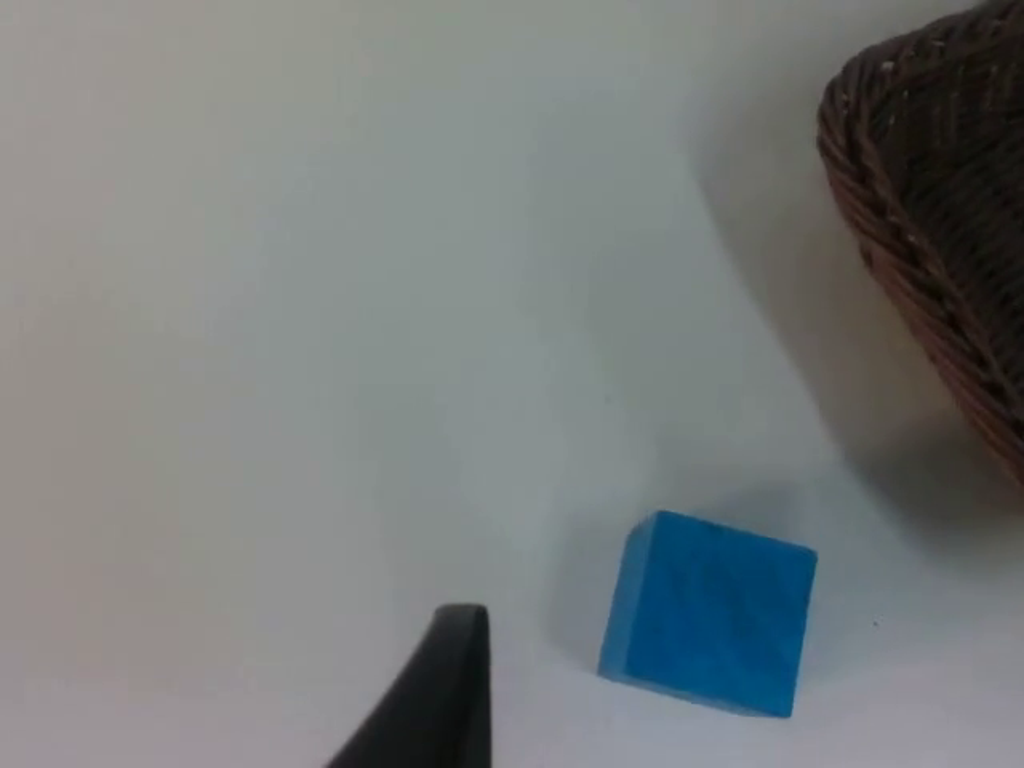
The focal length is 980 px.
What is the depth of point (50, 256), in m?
0.345
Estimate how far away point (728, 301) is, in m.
0.360
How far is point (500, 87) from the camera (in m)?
0.379
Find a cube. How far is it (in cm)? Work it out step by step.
Location: (708, 612)
Edges: (690, 699), (732, 529)
Apparent span = √((732 − 690)² + (699 − 529)²) = 175 px
Actual span ≈ 5.0 cm
Distance from the camera = focal length × actual span ÷ apparent span = 980 × 5.0 ÷ 175 = 28.0 cm
